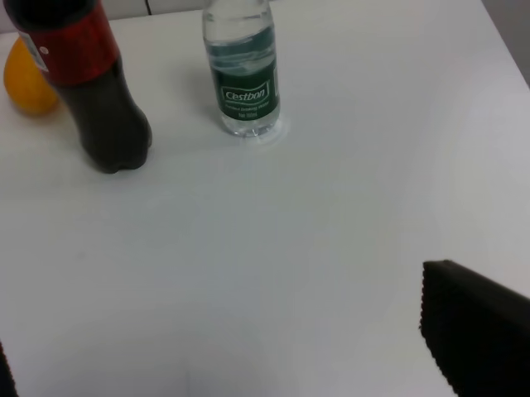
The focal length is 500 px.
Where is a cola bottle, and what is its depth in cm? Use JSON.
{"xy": [67, 36], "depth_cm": 32.2}
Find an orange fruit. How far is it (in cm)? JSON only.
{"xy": [30, 93], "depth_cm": 46.2}
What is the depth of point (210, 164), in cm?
44.4
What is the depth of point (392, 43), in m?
0.529
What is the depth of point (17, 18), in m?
0.313
